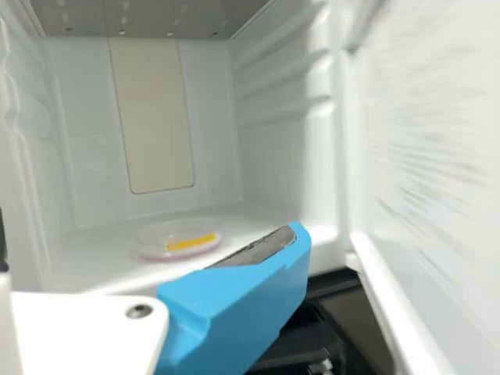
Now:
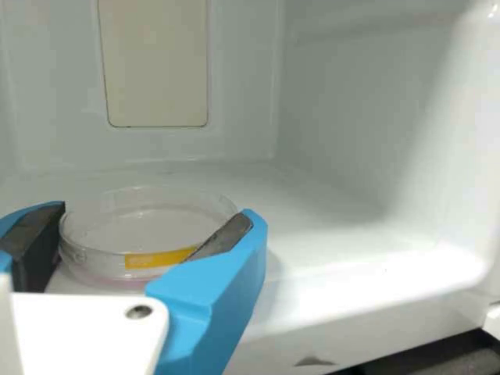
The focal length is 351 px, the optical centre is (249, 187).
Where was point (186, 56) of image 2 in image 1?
[176, 163]
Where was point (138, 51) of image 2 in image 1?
[147, 163]
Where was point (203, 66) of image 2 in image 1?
[187, 167]
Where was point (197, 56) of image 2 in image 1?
[183, 162]
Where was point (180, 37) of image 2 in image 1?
[172, 152]
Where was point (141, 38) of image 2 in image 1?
[149, 156]
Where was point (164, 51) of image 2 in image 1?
[163, 162]
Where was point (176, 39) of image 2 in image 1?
[169, 154]
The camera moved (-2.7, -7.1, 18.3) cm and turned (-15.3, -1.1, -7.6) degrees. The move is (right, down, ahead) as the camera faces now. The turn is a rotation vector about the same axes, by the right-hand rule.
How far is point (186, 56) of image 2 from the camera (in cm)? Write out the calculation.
In image 1: (176, 163)
Lens distortion: small
Without the rotation = (176, 163) rotated by (15.3, 1.1, 7.6) degrees = (189, 55)
Parallax in x = 189 − 186 = 3 px, too small to triangulate
Depth by eye ≈ 34.1 cm
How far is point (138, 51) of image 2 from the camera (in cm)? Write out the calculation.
In image 1: (147, 163)
Lens distortion: small
Without the rotation = (147, 163) rotated by (15.3, 1.1, 7.6) degrees = (159, 51)
Parallax in x = 159 − 138 = 21 px
Pixels from centre = 159 − 249 = -90 px
Depth = (focal length × move right − pixels from centre × move ahead) ÷ parallax = (351 × (-2.7) − (-90) × 18.3) ÷ 21 = (-947.7 − (-1647)) ÷ 21 = 699.3 ÷ 21 = 33.3 cm
